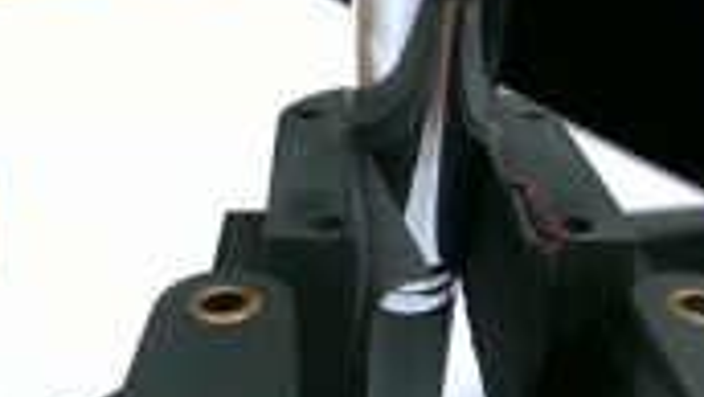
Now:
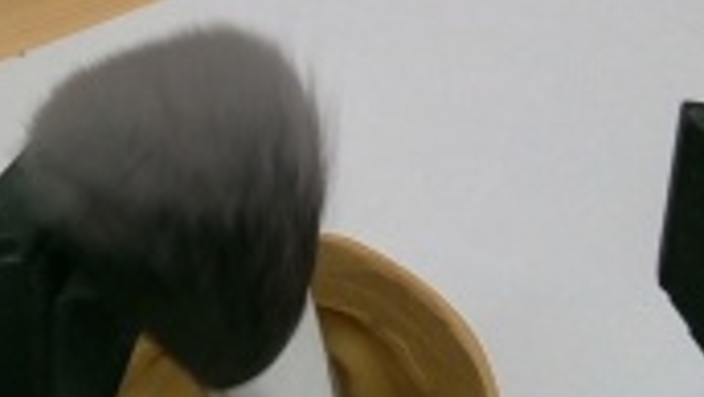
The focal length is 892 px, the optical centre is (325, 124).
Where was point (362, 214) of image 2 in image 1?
out of view
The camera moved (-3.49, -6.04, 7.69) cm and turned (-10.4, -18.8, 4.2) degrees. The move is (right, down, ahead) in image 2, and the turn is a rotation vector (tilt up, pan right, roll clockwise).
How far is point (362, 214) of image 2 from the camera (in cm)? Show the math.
In image 1: out of view, so can't triangulate
Depth by eye ≈ 27.6 cm
